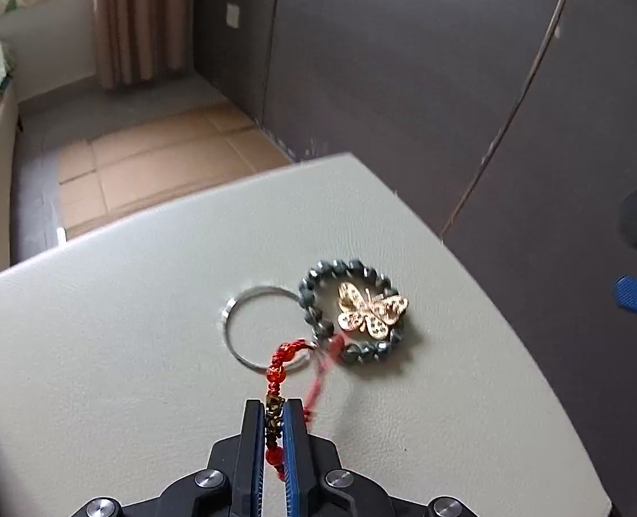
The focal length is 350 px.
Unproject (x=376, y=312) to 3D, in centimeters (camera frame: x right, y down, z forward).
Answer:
(3.3, 3.0, 19.6)

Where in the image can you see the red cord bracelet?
[277, 373]

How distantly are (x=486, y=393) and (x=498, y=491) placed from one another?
0.194 ft

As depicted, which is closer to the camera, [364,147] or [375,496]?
[375,496]

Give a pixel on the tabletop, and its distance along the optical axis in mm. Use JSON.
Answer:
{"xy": [109, 356], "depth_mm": 152}

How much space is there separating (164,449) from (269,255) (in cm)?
12.7

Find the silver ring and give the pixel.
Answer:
[254,328]

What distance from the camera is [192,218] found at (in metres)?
0.222

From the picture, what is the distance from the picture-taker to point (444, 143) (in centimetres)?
60.2

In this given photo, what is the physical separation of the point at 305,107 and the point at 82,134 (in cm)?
81.1

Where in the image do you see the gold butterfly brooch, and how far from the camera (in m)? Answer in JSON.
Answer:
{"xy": [374, 311], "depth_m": 0.197}

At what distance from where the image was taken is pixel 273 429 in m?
0.107

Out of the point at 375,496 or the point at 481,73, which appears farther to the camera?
the point at 481,73

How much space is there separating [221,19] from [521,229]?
1232 millimetres

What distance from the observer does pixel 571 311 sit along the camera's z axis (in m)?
0.463

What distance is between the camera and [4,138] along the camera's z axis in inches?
27.12

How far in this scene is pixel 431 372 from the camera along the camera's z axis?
0.185 metres

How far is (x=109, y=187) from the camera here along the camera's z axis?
856 mm

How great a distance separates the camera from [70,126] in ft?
3.423

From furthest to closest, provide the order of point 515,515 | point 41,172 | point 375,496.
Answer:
point 41,172 > point 515,515 > point 375,496

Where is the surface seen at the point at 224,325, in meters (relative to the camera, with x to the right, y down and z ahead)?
(-0.050, 0.035, 0.178)
